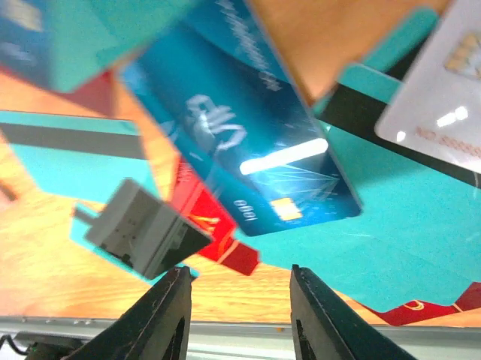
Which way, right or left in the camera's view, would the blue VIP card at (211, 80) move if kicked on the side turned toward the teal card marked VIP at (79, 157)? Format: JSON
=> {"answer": "right"}
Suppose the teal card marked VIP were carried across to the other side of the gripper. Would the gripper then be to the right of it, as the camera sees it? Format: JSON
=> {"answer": "no"}
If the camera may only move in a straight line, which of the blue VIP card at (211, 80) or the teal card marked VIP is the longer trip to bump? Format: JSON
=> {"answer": "the teal card marked VIP"}
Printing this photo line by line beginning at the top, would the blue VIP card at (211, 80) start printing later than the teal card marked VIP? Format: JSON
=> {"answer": "no"}
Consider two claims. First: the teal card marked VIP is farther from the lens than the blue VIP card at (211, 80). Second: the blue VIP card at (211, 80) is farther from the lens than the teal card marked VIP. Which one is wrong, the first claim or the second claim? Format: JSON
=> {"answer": "the second claim"}
